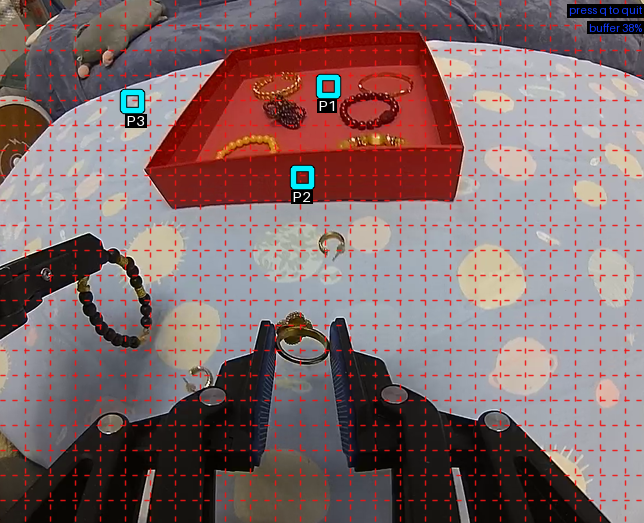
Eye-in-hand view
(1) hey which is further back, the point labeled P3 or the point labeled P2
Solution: point labeled P3
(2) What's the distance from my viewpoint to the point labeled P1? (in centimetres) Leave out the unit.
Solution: 35.5
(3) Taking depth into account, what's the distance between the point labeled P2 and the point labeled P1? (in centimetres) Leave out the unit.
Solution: 19.0
